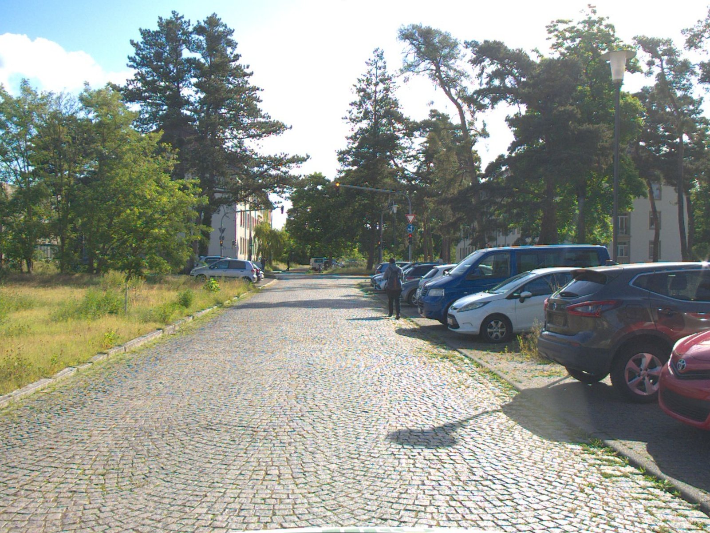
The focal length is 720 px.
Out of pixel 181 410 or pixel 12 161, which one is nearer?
pixel 181 410

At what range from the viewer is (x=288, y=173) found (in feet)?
207

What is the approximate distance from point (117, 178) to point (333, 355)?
2759cm

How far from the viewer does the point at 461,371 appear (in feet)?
35.2

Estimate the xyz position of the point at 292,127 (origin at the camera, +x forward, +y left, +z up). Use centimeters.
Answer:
(6228, 542, 1157)

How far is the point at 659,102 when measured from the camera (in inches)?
2530

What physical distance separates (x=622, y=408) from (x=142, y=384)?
5753 mm

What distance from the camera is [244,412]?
23.4 feet

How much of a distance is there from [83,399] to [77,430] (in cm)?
168

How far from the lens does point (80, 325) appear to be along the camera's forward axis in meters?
14.6

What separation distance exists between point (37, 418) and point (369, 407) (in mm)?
3329

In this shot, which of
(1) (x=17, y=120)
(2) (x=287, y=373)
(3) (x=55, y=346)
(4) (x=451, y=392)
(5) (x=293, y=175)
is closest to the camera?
(4) (x=451, y=392)

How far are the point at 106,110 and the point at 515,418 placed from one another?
115ft

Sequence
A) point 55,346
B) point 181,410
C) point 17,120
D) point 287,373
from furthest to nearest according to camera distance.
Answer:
point 17,120 → point 55,346 → point 287,373 → point 181,410

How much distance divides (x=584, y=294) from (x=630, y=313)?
596 millimetres

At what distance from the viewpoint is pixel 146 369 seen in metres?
10.3

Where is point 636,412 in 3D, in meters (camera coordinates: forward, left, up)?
(7.90, -3.07, -1.52)

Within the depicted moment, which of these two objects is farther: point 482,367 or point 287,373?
point 482,367

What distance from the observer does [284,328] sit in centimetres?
1659

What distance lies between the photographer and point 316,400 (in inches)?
305

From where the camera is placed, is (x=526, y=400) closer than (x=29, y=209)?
Yes

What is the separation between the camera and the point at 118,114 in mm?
37680

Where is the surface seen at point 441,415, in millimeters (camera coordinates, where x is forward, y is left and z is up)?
(7278, -877, -1432)
